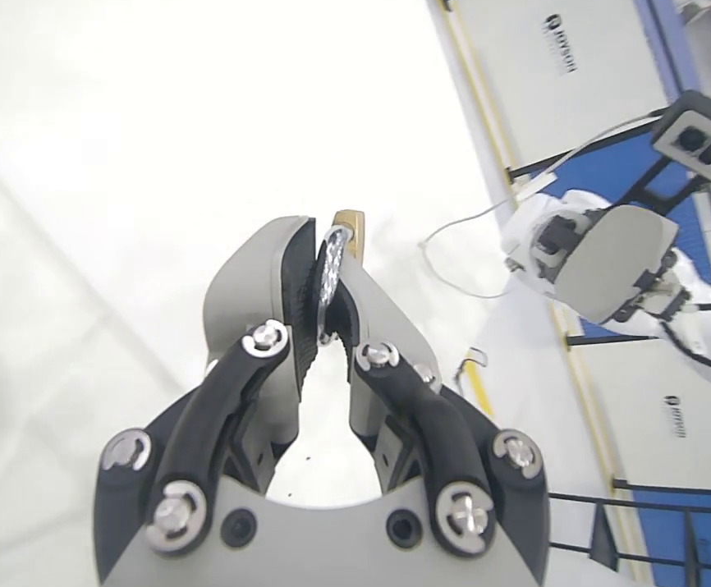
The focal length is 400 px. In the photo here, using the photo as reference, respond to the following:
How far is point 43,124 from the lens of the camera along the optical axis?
0.182 m

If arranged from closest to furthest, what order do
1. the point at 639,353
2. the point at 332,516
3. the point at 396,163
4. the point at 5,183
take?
the point at 332,516
the point at 5,183
the point at 396,163
the point at 639,353

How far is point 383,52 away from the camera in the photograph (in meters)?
0.476

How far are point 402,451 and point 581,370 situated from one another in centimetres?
371.7

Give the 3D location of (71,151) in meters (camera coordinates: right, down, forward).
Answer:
(-0.153, -0.076, 0.192)

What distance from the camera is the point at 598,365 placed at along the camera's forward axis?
319.5 centimetres

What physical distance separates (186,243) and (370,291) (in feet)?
0.564

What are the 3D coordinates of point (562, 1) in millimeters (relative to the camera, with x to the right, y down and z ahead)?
(1231, -1712, 2166)

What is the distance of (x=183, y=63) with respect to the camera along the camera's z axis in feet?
0.823

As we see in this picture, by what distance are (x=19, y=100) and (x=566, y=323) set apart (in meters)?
3.600

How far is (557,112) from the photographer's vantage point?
2.469 m

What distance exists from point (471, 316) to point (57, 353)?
0.509 meters

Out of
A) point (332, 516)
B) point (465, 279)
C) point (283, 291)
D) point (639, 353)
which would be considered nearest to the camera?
point (332, 516)

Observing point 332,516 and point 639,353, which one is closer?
point 332,516

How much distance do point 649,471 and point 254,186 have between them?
4144mm

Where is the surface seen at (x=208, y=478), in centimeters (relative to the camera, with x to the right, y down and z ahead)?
(-2.5, 3.1, 6.7)

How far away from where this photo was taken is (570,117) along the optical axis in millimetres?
2447

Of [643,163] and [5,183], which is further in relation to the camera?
[643,163]

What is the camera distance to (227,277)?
9.6 cm

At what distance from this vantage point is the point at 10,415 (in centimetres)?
16.7

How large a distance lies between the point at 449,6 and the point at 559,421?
9.927 feet

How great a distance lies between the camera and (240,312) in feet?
0.309

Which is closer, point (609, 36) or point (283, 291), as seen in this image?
point (283, 291)
